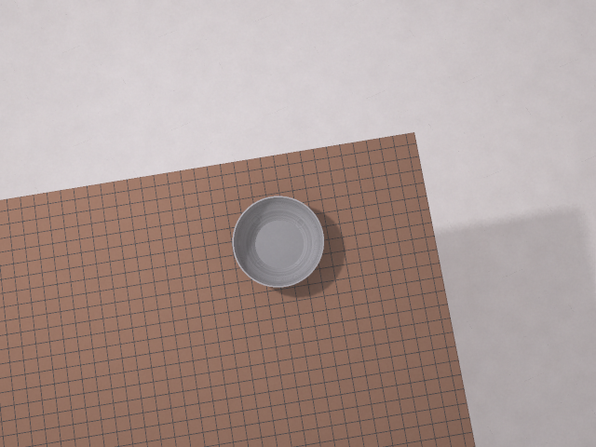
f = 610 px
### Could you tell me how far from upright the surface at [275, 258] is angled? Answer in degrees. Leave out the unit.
90

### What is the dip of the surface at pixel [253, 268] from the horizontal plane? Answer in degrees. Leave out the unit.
56

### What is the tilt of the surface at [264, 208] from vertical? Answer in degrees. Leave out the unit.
32

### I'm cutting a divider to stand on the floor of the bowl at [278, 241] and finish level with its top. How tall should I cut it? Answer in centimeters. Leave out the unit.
4.9

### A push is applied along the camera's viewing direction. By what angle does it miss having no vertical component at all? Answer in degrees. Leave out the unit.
83

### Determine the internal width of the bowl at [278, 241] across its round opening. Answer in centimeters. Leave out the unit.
14.4

